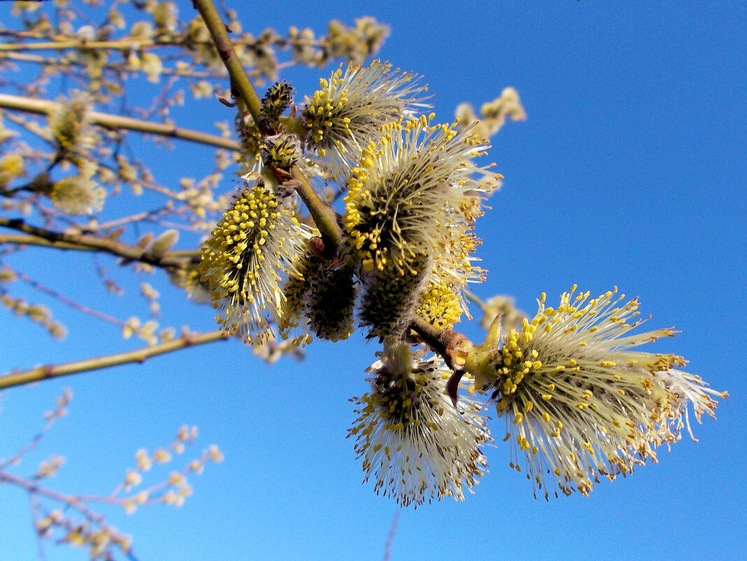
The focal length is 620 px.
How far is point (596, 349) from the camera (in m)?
0.11
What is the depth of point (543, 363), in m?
0.11
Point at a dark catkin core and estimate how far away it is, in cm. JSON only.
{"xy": [331, 302], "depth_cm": 11.5}
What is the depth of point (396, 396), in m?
0.12
